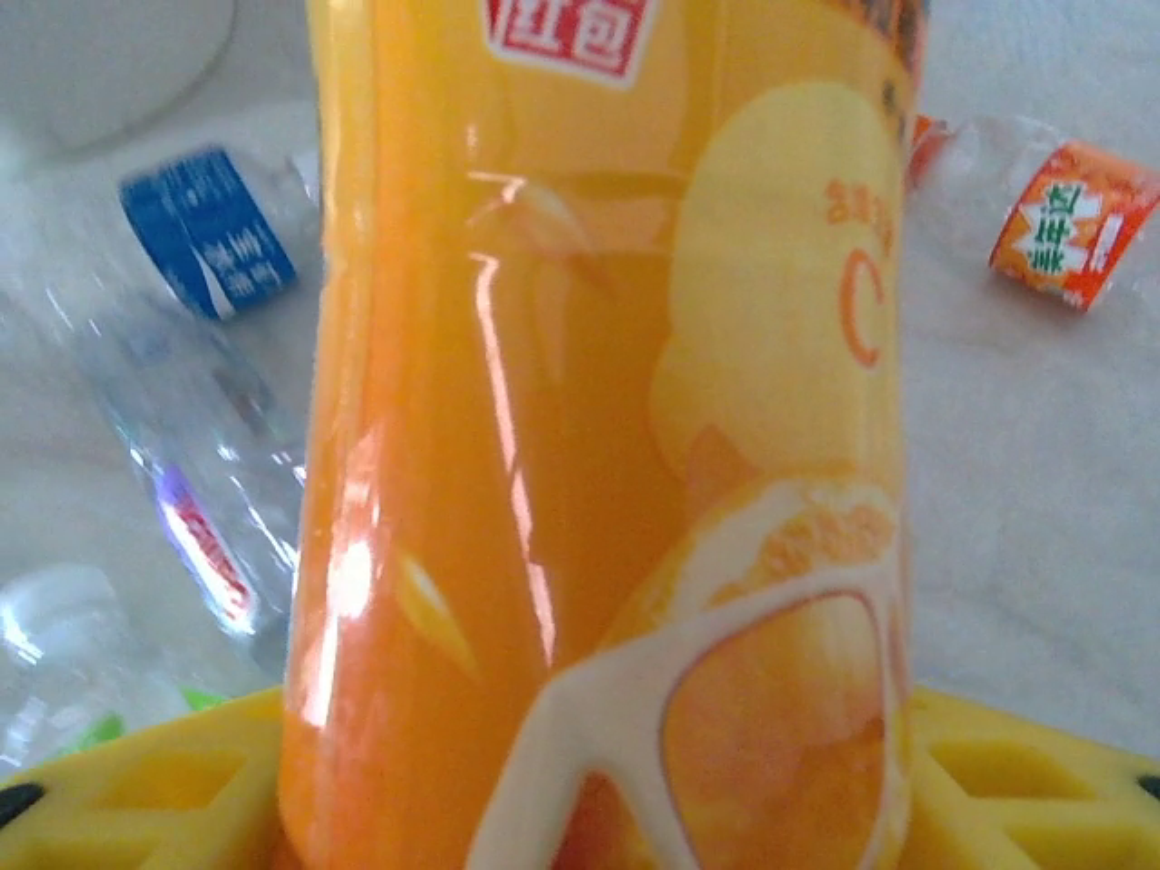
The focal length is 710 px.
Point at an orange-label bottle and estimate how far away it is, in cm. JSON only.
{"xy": [1090, 200], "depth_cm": 26.1}
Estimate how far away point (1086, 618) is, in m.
0.245
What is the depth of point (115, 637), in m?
0.261
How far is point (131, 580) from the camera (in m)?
0.273
